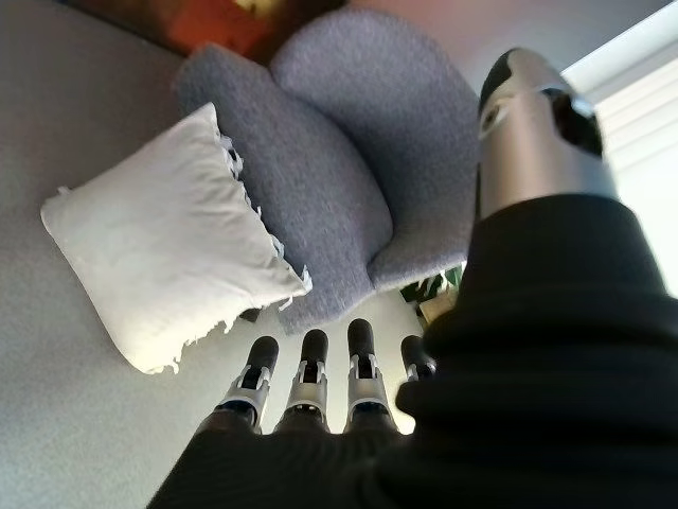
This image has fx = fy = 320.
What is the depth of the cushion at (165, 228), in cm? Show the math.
Actual size ≈ 31.9 cm
Edges: (126, 160), (219, 320)
Size in the image = √((219 − 126)² + (320 − 160)²) = 185 px
Depth = focal length × actual size / size in the image = 320 × 31.9 / 185 = 55.2 cm
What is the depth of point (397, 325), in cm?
155.0
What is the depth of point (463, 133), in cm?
98.8
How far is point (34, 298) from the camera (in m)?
0.544
